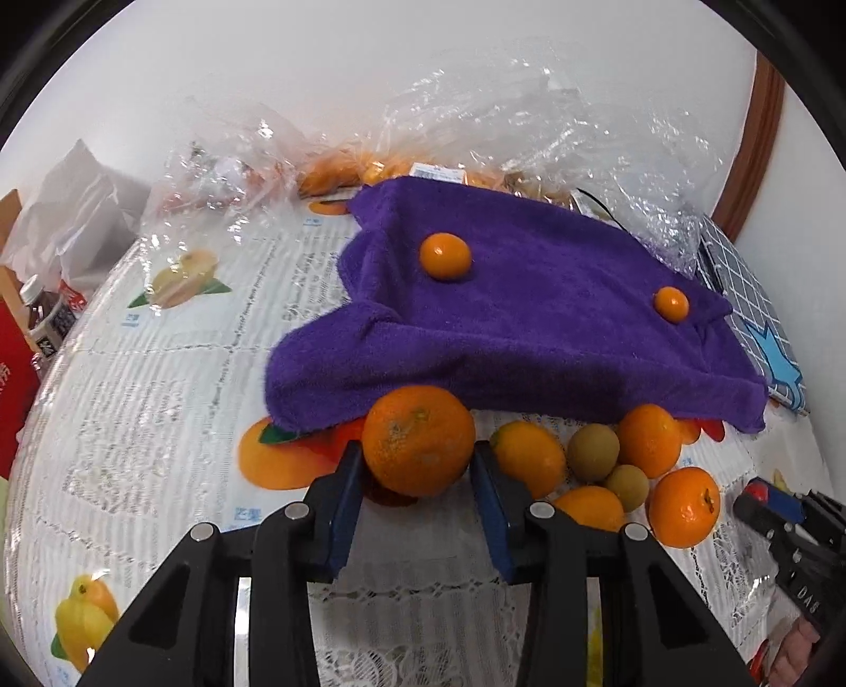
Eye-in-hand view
**If rows were numbered upward starting from the bottom edge, which of the tangerine at (418, 435) or the small orange fruit at (444, 256) would be in a higher-numbered row? Format: JSON**
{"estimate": "the small orange fruit"}

**Suppose a fan blew on the purple towel at (553, 325) from the side that faces the centre of the picture. Which way would it get pushed, right or left? Format: JSON**
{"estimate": "right"}

**Which side, left or right, should the arm veer to avoid clipping the purple towel at (553, 325)? Format: JSON**
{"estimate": "left"}

